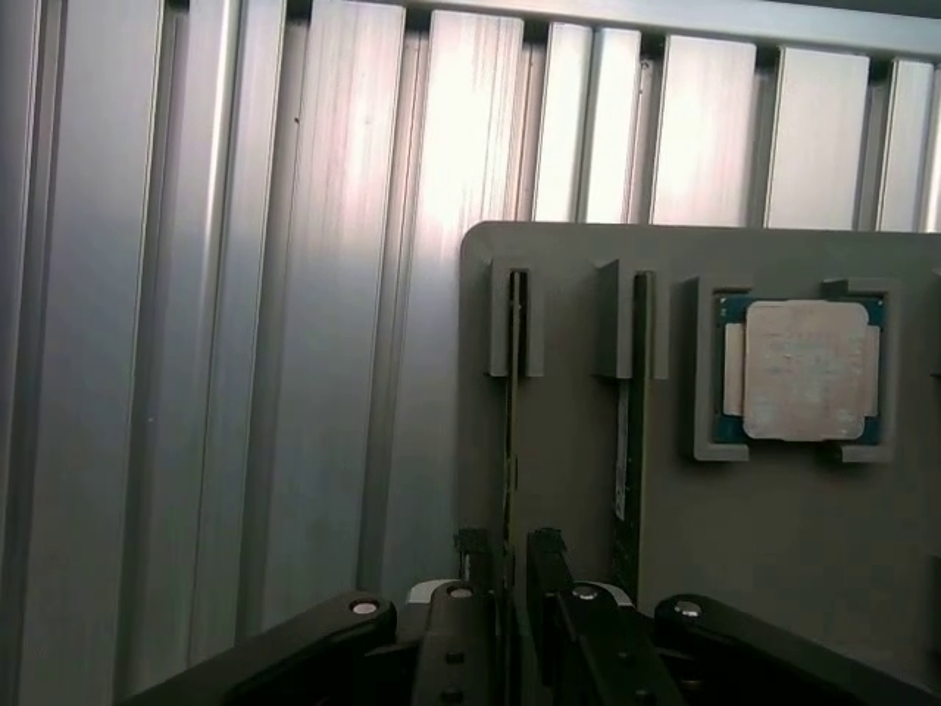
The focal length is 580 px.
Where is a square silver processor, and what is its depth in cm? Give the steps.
Pixel: (809, 393)
Edge pixels: (807, 300), (807, 440)
Size in the image = 440 - 300 = 140 px
Physical size ~ 4.3 cm
Depth = focal length * physical size / size in the image = 580 * 4.3 / 140 = 17.8 cm
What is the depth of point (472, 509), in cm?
18.9
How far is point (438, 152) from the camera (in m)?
0.194
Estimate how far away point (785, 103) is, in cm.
19.6
